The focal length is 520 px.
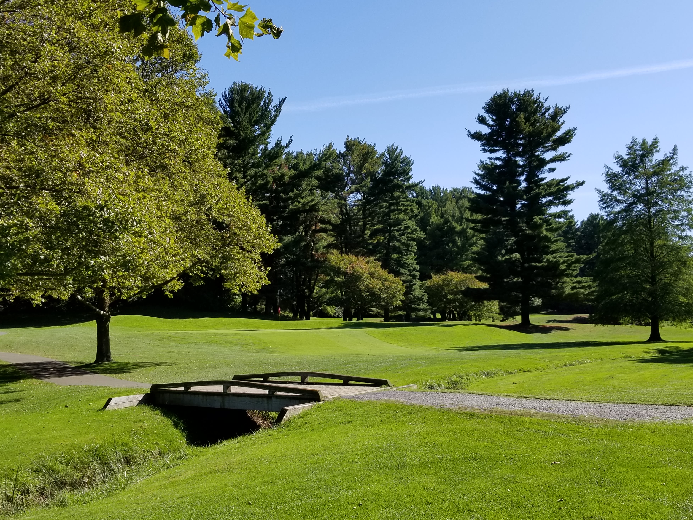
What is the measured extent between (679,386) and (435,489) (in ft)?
40.4

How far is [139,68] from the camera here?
23.2 meters

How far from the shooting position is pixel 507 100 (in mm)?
50130

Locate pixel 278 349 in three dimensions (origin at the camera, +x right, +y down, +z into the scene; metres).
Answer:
(-4.07, 5.35, 31.15)

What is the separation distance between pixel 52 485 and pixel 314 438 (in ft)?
18.3

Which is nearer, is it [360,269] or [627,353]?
[627,353]

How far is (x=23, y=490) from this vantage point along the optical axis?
1047 cm

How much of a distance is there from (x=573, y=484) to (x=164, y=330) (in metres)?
36.4

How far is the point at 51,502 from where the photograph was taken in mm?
10057

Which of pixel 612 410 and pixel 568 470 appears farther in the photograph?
pixel 612 410

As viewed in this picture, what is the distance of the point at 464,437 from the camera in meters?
8.97

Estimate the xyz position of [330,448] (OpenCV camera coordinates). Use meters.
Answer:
(-0.29, 3.39, 9.33)

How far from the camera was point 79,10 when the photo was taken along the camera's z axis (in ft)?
49.4

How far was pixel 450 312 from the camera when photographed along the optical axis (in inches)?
2581

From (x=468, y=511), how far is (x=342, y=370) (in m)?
15.2

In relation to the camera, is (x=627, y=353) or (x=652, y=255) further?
(x=652, y=255)

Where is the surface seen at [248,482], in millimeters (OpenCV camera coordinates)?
(-1526, 3468, 8088)

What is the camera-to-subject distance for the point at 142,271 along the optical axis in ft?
57.3

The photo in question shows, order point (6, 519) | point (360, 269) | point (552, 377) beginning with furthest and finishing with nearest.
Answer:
1. point (360, 269)
2. point (552, 377)
3. point (6, 519)

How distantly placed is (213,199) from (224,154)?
29893 mm

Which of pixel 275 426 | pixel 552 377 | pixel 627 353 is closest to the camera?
pixel 275 426

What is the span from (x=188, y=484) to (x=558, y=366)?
19797 mm

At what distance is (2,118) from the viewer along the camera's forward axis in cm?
1370
